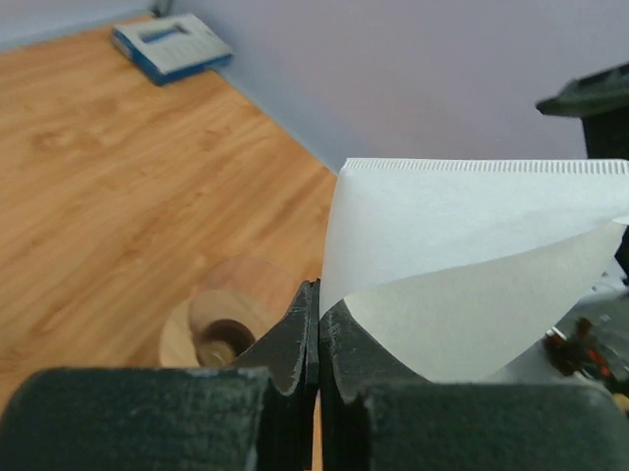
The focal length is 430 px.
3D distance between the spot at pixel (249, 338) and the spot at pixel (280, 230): 30.8 centimeters
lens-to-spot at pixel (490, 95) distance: 71.7 centimeters
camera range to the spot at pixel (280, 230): 69.2 centimeters
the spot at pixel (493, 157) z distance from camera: 77.3 centimeters
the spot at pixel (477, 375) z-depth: 14.0 centimeters
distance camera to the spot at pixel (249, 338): 40.4 centimeters
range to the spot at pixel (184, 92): 75.4 centimeters
